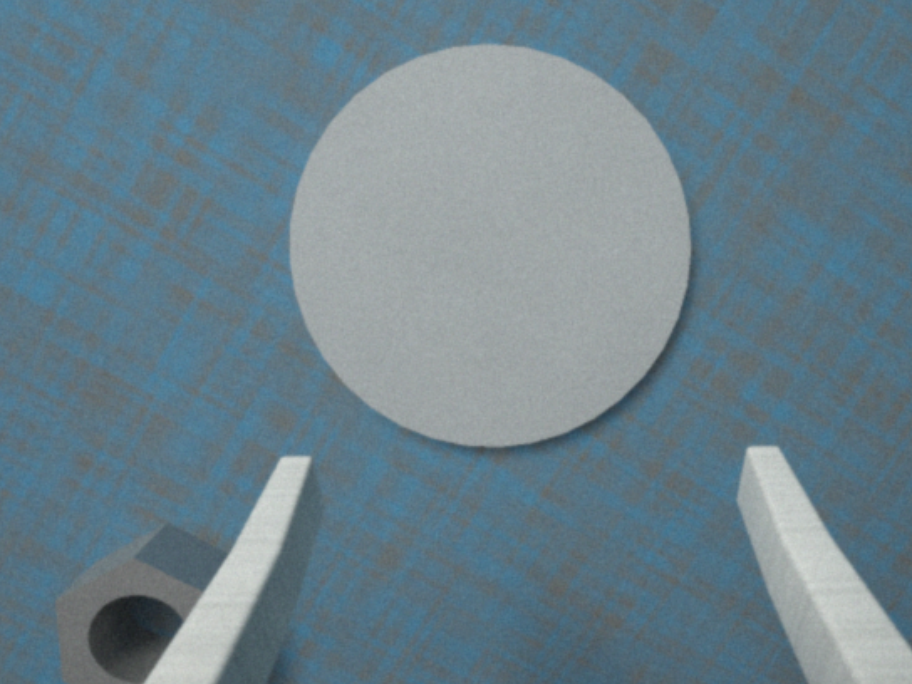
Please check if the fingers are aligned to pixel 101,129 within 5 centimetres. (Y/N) N
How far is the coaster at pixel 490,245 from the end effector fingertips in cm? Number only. 8.2
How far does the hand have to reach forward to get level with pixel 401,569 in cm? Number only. 4.7
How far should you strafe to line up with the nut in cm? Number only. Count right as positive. -11.1
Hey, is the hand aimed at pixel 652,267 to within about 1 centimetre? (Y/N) N
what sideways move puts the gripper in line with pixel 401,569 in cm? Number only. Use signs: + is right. -3.6
